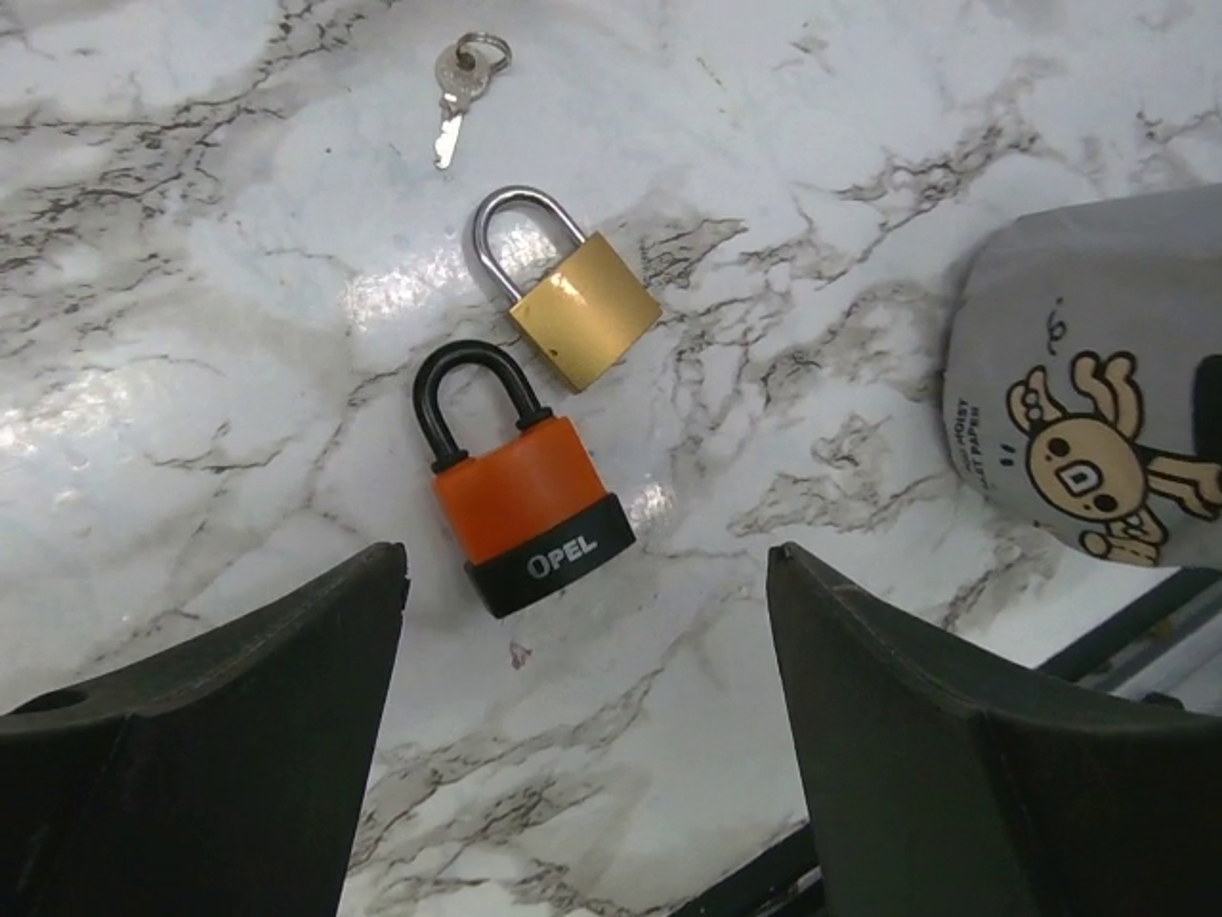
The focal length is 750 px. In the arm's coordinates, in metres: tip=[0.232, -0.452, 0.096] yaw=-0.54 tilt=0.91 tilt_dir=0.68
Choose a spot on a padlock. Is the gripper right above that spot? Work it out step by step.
Padlock: pixel (531, 514)
Where the gripper would land: (508, 531)
Offset right in the image ≈ 0.006 m
Offset up in the image ≈ 0.005 m
Image right, in the arm's axes = (cos(yaw), sin(yaw)) = (cos(-0.54), sin(-0.54)) = (0.858, -0.514)
Image up, in the arm's axes = (-sin(yaw), cos(yaw)) = (0.514, 0.858)
Move = offset right × image right + offset up × image up = 0.006 × (0.858, -0.514) + 0.005 × (0.514, 0.858) = (0.008, 0.001) m
Target = tip + move = (0.232, -0.452) + (0.008, 0.001) = (0.240, -0.451) m
Length of the move = √(0.008² + 0.001²) = 0.008 m
Lined up (within 0.02 m)? 0.008 < 0.02, so yes
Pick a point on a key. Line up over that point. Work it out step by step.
Key: pixel (464, 71)
Where the gripper would land: (508, 531)
Offset right in the image ≈ -0.007 m
Offset up in the image ≈ 0.128 m
Image right, in the arm's axes = (cos(yaw), sin(yaw)) = (cos(-0.54), sin(-0.54)) = (0.858, -0.514)
Image up, in the arm's axes = (-sin(yaw), cos(yaw)) = (0.514, 0.858)
Move = offset right × image right + offset up × image up = -0.007 × (0.858, -0.514) + 0.128 × (0.514, 0.858) = (0.060, 0.113) m
Target = tip + move = (0.232, -0.452) + (0.060, 0.113) = (0.292, -0.339) m
Length of the move = √(0.060² + 0.113²) = 0.128 m
Already lined up (within 0.02 m)? 0.128 ≥ 0.02, so no
